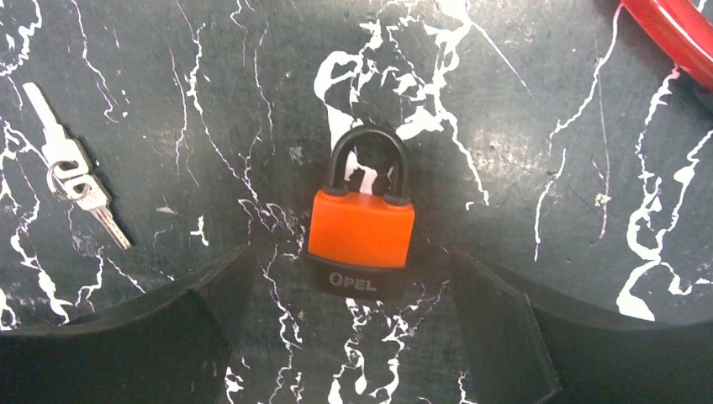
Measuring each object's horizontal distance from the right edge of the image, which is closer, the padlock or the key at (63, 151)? the padlock
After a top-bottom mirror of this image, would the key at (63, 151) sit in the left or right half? left
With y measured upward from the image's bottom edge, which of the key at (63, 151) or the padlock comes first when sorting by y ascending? the padlock
